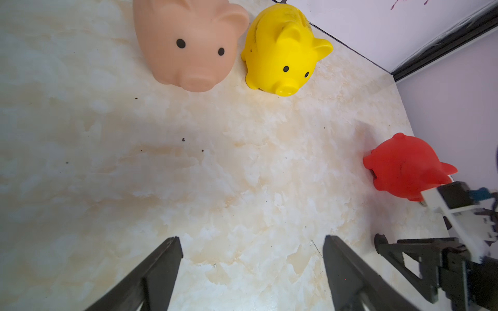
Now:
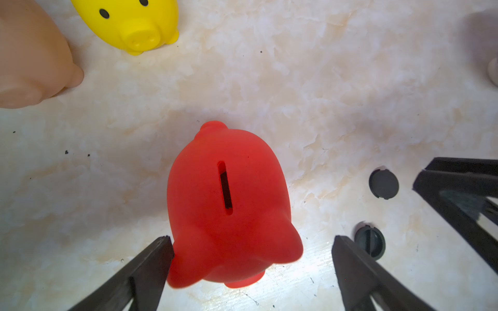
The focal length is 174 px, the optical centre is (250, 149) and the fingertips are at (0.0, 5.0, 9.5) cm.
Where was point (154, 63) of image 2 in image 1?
[262, 101]
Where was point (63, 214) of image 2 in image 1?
[167, 199]
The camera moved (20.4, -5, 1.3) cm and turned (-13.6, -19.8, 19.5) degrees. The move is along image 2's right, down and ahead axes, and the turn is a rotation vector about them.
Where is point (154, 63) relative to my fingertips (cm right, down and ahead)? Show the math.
In image 1: (262, 101)
Lens distortion: small
Without the rotation = (262, 101) rotated by (13.6, 19.8, -19.5) degrees = (302, 34)
Shift in x = 302 - 154 = 148 px
Pixels from centre = 302 - 250 = 52 px
Depth = (focal length · move right - pixels from centre · move ahead) / shift = (174 · 20.4 - 52 · 1.3) / 148 = (3549.6 - 67.6) / 148 = 3482 / 148 = 23.5 cm
Right of the camera ≈ -13.0 cm
Down from the camera ≈ -10.8 cm
From the fingertips = (right, down, depth) - fingertips = (-13.0, -10.8, 23.5) - (0.0, 5.0, 9.5) = (-13.0, -15.8, 14.0) cm
Would closing now pinch that exact spot? no
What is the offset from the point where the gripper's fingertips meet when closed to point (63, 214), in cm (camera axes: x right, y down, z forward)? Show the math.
In image 1: (167, 199)
Lens distortion: small
Without the rotation = (167, 199) rotated by (13.6, 19.8, -19.5) degrees = (246, 167)
Shift in x = 246 - 63 = 183 px
Pixels from centre = 246 - 250 = -4 px
Depth = (focal length · move right - pixels from centre · move ahead) / shift = (174 · 20.4 - (-4) · 1.3) / 183 = (3549.6 - (-5.2)) / 183 = 3554.8 / 183 = 19.4 cm
Right of the camera ≈ -21.0 cm
Down from the camera ≈ 6.8 cm
From the fingertips = (right, down, depth) - fingertips = (-21.0, 6.8, 19.4) - (0.0, 5.0, 9.5) = (-21.0, 1.8, 9.9) cm
Would closing now pinch that exact spot? no
